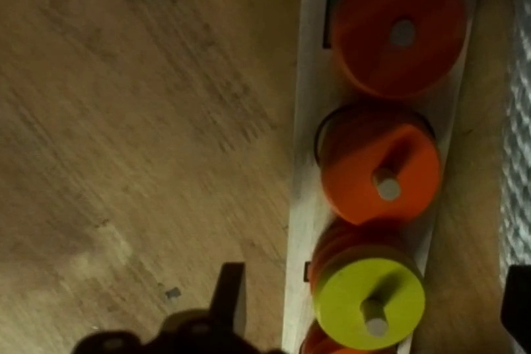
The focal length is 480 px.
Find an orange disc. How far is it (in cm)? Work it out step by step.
Position in the image: (399, 13)
Endpoints: (331, 37), (464, 37)
Apparent size = 464 - 331 = 133 px
Physical size ~ 3.6 cm
Depth = focal length * physical size / apparent size = 480 * 3.6 / 133 = 13.0 cm
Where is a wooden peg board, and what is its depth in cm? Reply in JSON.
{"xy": [323, 92], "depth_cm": 15.8}
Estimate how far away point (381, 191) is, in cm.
14.0
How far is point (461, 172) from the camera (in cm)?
18.2
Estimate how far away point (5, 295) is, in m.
0.20
